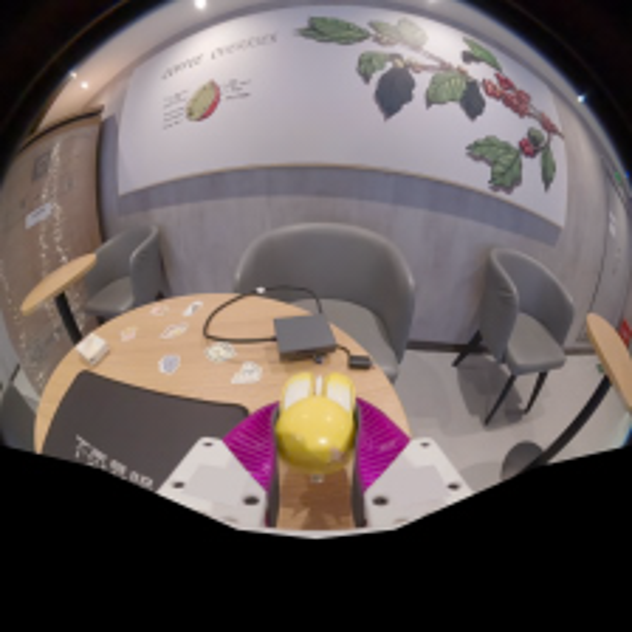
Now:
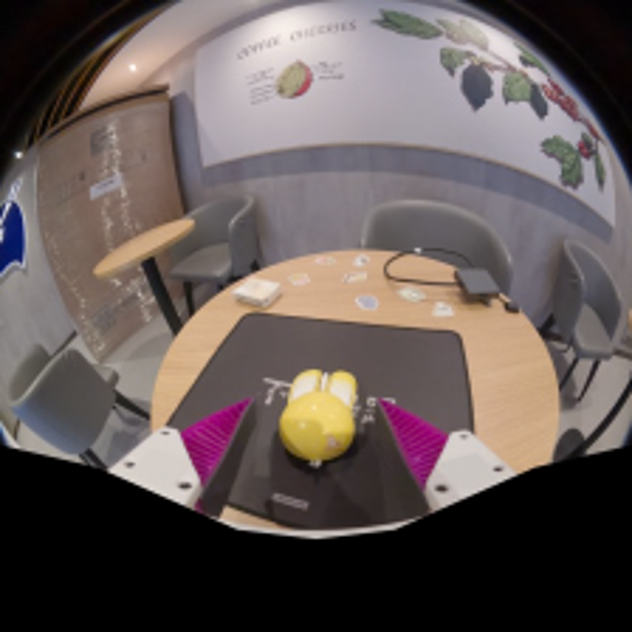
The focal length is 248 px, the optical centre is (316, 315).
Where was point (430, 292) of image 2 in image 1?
[243, 348]
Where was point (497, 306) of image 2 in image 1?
[339, 360]
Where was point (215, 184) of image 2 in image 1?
[128, 213]
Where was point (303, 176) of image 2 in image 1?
[203, 204]
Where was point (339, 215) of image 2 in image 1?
[238, 244]
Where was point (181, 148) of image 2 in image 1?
[104, 174]
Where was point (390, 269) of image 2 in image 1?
[215, 319]
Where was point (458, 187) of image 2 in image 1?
[361, 206]
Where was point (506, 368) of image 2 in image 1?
hidden
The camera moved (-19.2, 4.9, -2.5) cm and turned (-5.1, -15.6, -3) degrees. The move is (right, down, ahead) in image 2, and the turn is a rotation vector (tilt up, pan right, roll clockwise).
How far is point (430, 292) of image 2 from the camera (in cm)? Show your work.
Match in image 1: (243, 348)
Lens distortion: too large to triangulate
Depth by eye ≈ 36.9 cm
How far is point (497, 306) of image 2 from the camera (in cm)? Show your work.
Match in image 1: (339, 360)
Lens distortion: too large to triangulate
Depth by eye ≈ 32.5 cm
